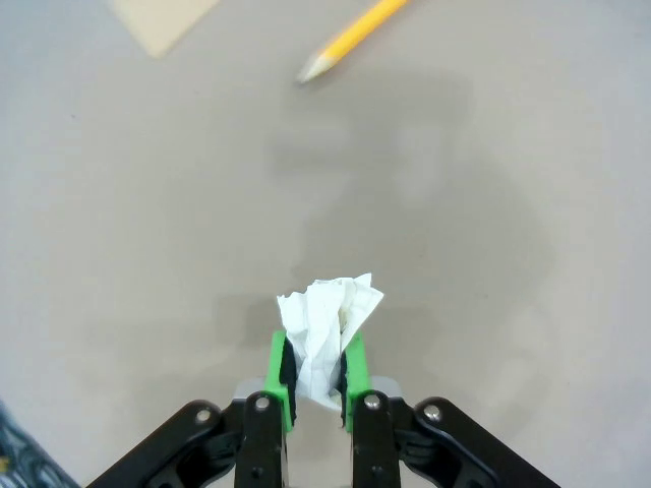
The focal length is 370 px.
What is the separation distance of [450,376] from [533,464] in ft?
0.335

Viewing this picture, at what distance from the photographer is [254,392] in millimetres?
101

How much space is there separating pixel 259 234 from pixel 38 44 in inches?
7.89

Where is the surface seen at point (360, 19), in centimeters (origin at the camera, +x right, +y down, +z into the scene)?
(1.5, -10.0, 13.6)

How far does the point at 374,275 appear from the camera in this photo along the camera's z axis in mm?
167

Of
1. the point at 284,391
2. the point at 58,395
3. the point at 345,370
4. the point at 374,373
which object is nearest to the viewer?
the point at 284,391

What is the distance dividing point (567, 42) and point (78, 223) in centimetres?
27.5

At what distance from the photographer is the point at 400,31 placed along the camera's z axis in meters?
0.139

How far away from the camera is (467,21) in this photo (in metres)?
0.133

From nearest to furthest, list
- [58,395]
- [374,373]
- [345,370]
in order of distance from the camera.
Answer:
[345,370]
[374,373]
[58,395]

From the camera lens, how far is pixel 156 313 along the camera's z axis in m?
0.186

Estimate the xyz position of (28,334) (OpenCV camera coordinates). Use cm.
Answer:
(-22.3, 6.2, 20.8)

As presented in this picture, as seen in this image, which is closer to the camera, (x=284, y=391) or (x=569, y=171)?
(x=284, y=391)

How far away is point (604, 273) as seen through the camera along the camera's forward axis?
0.153 metres

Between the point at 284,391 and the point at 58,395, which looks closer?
the point at 284,391

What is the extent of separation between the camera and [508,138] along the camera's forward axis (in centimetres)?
14.5

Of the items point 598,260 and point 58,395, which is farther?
point 58,395

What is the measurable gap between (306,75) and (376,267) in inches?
3.58

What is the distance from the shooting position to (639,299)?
15.3cm

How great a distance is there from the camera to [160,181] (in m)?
0.168

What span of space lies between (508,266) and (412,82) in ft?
0.308

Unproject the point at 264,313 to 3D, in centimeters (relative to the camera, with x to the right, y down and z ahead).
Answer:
(-3.0, 3.0, 17.8)

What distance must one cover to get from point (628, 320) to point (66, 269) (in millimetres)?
334
